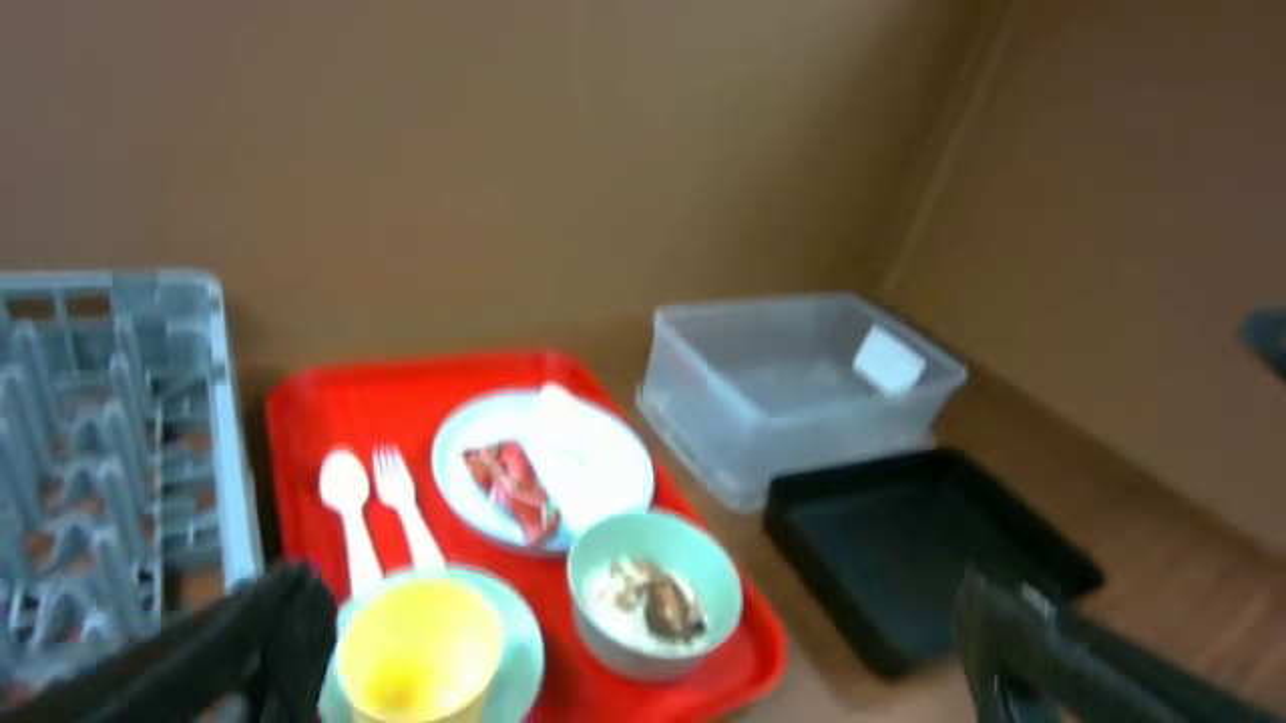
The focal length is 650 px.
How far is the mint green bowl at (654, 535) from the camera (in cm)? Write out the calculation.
Real span ≈ 11.7 cm
Edge pixels: (644, 513), (669, 678)
Span in pixels = √((669 − 644)² + (678 − 513)²) = 167 px
Distance from the camera = focal length × real span / span in pixels = 650 × 11.7 / 167 = 45.5 cm
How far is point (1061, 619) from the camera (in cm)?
7.2
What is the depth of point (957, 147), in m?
0.931
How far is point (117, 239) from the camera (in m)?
0.500
